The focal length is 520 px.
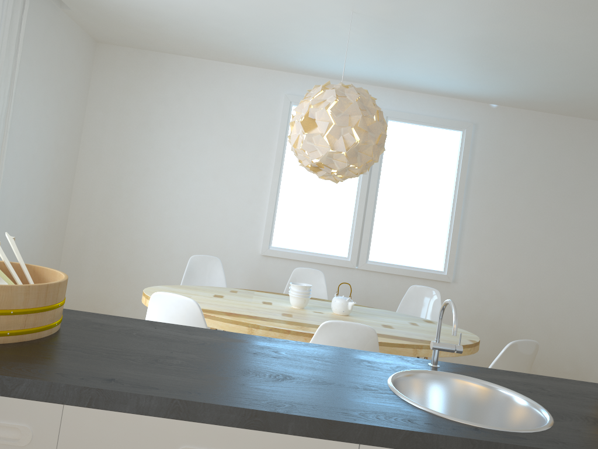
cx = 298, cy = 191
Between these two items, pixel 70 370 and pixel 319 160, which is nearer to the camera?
pixel 70 370

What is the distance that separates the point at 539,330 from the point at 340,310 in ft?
9.11

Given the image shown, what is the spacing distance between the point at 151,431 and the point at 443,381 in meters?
0.86

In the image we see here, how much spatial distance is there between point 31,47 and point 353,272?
3355 mm

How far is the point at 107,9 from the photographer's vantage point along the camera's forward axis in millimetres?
4041

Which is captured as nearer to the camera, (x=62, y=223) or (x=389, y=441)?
(x=389, y=441)

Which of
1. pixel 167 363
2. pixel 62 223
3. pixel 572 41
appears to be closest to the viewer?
pixel 167 363

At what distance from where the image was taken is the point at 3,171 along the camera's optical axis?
3.55 m

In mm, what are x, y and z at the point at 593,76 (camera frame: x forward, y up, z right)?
(3927, 877, 2234)

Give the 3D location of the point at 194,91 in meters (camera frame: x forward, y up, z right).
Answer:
(5.05, 0.98, -1.02)

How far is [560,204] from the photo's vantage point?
203 inches

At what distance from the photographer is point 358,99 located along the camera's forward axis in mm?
3127

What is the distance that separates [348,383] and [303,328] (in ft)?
5.22

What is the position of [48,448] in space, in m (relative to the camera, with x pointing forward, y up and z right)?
(1.03, -0.51, -0.50)

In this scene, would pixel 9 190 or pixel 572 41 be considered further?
pixel 9 190

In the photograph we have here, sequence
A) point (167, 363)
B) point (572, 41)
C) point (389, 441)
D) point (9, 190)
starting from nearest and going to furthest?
point (389, 441)
point (167, 363)
point (572, 41)
point (9, 190)

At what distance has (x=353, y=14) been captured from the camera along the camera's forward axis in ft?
11.3

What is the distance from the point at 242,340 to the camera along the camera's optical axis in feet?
5.10

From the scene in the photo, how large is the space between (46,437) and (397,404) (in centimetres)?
75

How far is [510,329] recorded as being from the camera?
5088 mm

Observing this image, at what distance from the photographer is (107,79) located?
16.5 ft

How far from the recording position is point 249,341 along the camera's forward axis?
5.12 ft

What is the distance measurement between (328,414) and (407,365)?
55 centimetres
